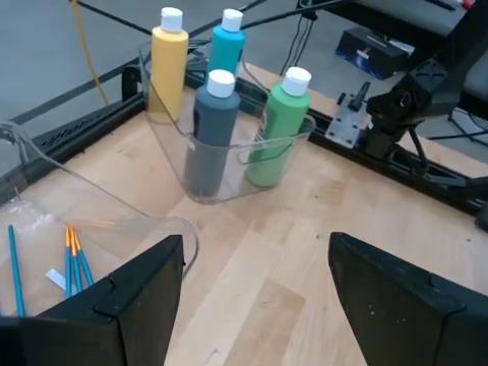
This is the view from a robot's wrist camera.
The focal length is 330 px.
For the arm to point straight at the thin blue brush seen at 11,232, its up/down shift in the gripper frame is 0.109 meters down.
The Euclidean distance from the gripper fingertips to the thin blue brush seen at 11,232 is 0.335 meters.
